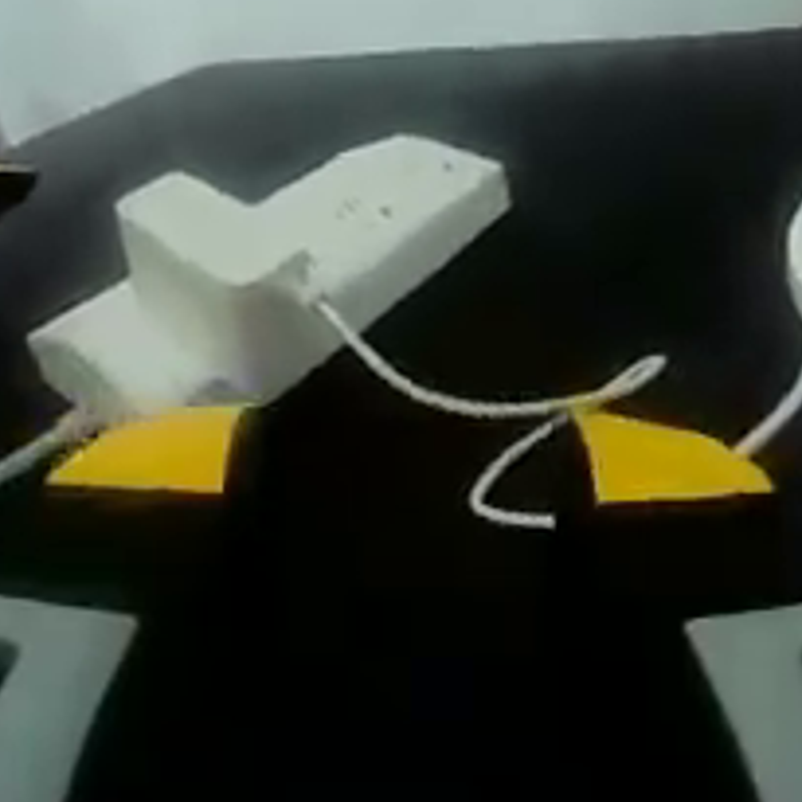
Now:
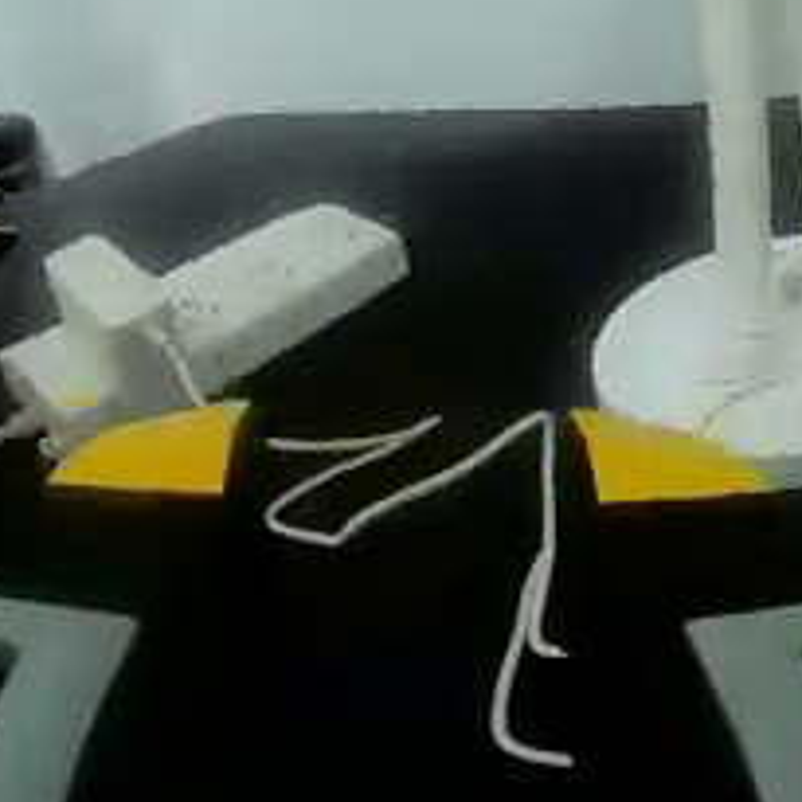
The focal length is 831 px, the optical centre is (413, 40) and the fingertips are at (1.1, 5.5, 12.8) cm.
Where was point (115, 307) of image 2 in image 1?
[218, 257]
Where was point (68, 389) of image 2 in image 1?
[146, 370]
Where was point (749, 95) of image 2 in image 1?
out of view
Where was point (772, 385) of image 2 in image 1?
out of view
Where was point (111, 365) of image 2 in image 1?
[222, 332]
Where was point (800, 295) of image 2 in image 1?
out of view
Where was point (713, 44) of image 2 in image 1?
out of view
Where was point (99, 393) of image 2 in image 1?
[192, 370]
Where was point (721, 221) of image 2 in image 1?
out of view
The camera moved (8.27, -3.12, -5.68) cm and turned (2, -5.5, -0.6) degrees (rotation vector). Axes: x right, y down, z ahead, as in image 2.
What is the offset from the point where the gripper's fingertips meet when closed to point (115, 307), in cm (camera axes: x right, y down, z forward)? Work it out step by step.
In image 1: (218, 257)
Lens distortion: too large to triangulate
Estimated depth: about 28.7 cm
Right of the camera: about -11.2 cm
Down from the camera: about 10.1 cm
Offset = (right, down, depth) - fingertips = (-11.2, 10.1, 28.7) - (1.1, 5.5, 12.8) = (-12.3, 4.6, 15.9) cm
Between the fingers? no
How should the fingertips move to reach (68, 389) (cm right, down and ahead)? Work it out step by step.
In image 1: (146, 370)
Lens distortion: too large to triangulate
Estimated depth: about 30.9 cm
Right of the camera: about -14.7 cm
Down from the camera: about 14.9 cm
Offset = (right, down, depth) - fingertips = (-14.7, 14.9, 30.9) - (1.1, 5.5, 12.8) = (-15.8, 9.4, 18.1) cm
Between the fingers? no
